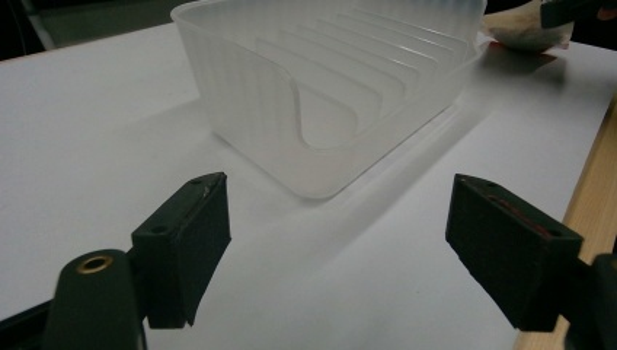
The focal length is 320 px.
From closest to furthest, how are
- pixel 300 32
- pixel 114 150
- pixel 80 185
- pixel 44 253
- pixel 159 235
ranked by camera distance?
pixel 159 235, pixel 44 253, pixel 80 185, pixel 114 150, pixel 300 32

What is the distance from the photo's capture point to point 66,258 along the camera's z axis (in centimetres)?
17.5

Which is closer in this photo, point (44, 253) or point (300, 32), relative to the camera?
point (44, 253)

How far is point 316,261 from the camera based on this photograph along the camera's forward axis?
0.594 ft

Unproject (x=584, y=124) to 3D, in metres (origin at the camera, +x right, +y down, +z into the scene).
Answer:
(0.264, -0.048, 0.300)

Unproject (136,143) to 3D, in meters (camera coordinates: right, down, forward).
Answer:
(-0.137, -0.025, 0.249)

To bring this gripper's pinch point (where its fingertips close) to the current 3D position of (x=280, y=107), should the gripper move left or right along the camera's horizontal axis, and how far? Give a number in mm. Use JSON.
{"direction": "left", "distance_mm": 25}

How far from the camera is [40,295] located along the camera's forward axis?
6.29 inches

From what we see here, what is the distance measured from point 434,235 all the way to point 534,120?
0.195 meters

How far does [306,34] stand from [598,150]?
0.905 feet

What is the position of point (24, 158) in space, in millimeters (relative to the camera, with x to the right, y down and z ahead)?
(-211, -13, 232)

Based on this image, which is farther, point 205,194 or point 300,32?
point 300,32

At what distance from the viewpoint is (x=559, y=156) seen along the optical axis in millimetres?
260

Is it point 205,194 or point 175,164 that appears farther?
point 175,164

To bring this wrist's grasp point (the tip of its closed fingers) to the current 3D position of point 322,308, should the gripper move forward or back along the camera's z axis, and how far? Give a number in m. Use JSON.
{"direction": "forward", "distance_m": 0.048}

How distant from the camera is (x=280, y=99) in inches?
6.42

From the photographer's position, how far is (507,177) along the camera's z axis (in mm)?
240

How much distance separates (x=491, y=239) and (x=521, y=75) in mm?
381

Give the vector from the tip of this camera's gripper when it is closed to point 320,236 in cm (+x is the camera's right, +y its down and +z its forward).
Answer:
(-0.2, 3.0, 8.0)

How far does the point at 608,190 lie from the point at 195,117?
1.106 feet

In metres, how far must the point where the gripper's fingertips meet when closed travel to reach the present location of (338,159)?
0.071

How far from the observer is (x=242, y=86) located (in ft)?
0.601

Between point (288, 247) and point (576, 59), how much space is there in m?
0.478

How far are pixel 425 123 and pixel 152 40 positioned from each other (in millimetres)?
348

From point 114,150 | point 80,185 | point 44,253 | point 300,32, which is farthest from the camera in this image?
point 300,32

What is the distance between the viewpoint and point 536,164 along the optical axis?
0.829 ft

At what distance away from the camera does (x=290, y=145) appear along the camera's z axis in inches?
7.02
